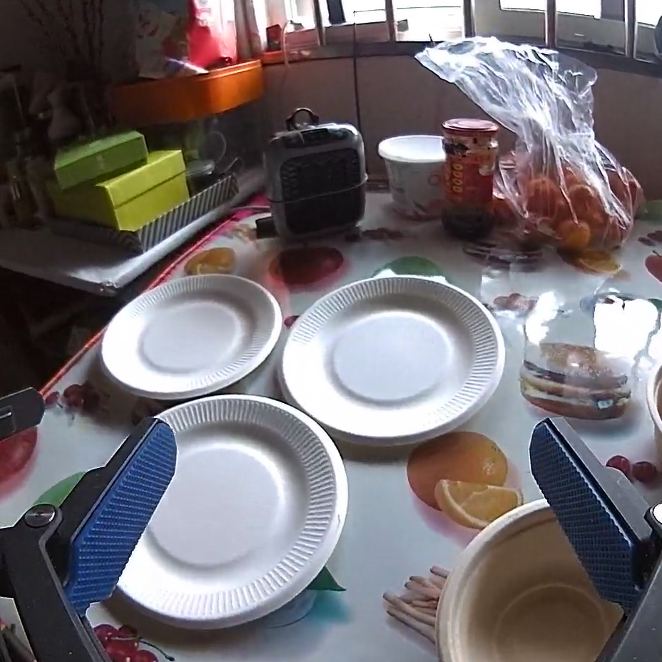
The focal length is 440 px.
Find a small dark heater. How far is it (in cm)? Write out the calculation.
Location: (316, 182)
Opposite edges: (267, 187), (367, 175)
Size in pixels = sqrt((367 - 267)^2 + (187 - 175)^2) = 101 px
Physical size ≈ 11.9 cm
Depth = focal length * physical size / size in pixels = 440 * 11.9 / 101 = 51.8 cm
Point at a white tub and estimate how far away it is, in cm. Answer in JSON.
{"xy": [412, 172], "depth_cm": 52.8}
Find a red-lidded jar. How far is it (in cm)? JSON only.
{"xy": [469, 175], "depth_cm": 47.0}
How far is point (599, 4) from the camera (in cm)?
56.7
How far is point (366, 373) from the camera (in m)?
0.34
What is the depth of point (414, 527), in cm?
23.1
